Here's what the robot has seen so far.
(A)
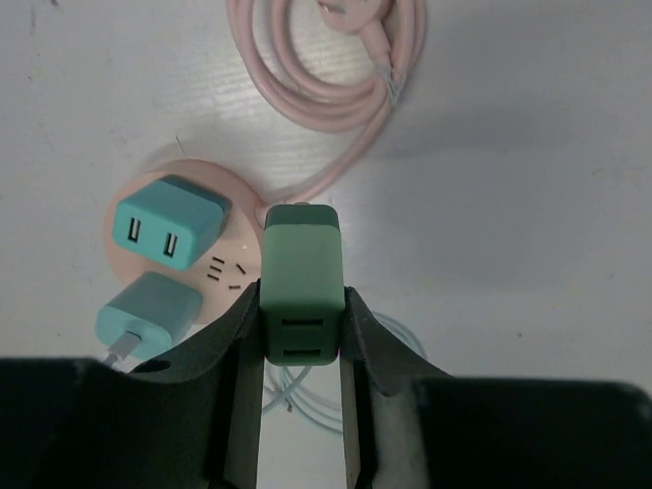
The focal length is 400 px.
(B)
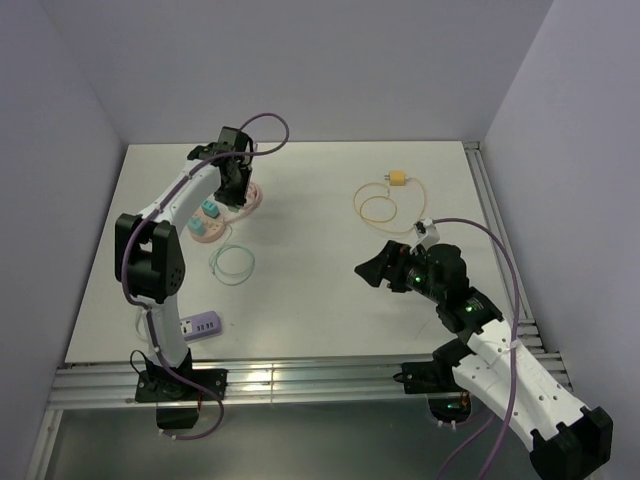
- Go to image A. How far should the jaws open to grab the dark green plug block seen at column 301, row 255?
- 2.5 cm.
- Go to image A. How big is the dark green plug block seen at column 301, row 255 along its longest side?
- 5.5 cm.
